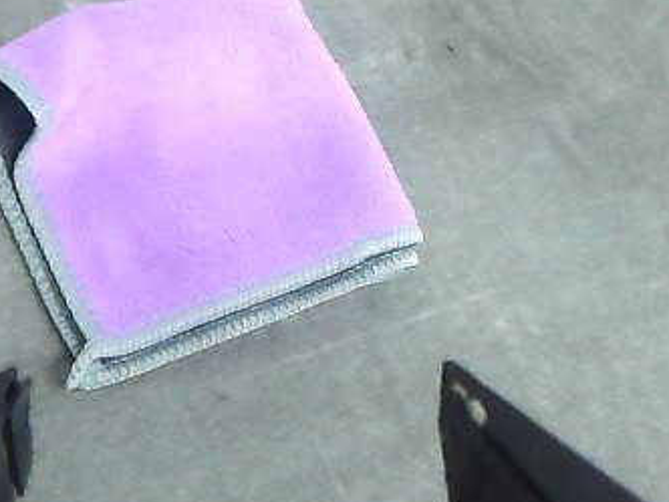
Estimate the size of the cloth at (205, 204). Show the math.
Actual size ≈ 12.4 cm
Edge pixels: (128, 1), (253, 329)
Apparent size = √((253 − 128)² + (329 − 1)²) = 351 px
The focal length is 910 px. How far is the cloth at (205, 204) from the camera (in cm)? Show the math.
Depth = focal length × actual size / apparent size = 910 × 12.4 / 351 = 32.1 cm
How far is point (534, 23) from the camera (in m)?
0.45
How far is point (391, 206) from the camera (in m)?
0.35
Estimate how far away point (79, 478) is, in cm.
27.0
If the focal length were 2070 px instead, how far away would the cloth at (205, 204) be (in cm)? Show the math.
Depth = focal length × actual size / apparent size = 2070 × 12.4 / 351 = 73.1 cm
